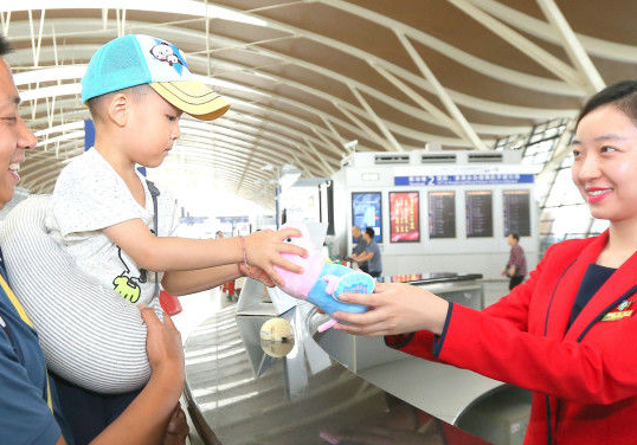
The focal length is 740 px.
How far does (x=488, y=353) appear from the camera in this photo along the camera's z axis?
1671 mm

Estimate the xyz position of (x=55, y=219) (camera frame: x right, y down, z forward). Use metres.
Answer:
(-0.60, -0.01, 1.62)

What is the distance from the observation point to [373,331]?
1654mm

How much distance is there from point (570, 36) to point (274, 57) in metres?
15.1

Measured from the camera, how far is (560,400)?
191 centimetres

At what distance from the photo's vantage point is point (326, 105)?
125ft

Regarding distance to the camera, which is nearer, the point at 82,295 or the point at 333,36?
the point at 82,295

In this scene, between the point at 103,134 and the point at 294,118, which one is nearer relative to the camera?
the point at 103,134

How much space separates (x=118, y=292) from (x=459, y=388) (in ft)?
9.73

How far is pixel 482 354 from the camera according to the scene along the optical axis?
1681 mm

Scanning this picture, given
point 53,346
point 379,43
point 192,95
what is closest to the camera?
point 53,346

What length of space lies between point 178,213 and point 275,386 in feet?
1.95

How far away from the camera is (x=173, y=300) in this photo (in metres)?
2.05

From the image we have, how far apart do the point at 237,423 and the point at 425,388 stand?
2.84 metres

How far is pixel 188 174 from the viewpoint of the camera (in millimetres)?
77737

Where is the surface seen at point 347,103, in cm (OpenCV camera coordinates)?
(128, -568, 3553)

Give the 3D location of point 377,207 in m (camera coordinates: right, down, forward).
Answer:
(1.31, -0.35, 17.51)

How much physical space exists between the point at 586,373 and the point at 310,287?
23.1 inches

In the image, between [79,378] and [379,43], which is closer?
[79,378]

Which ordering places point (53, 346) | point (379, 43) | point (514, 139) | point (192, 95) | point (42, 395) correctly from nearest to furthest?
point (42, 395)
point (53, 346)
point (192, 95)
point (379, 43)
point (514, 139)

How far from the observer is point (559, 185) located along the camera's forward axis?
30910 millimetres

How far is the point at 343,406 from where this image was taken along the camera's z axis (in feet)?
5.46

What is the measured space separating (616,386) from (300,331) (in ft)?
2.59
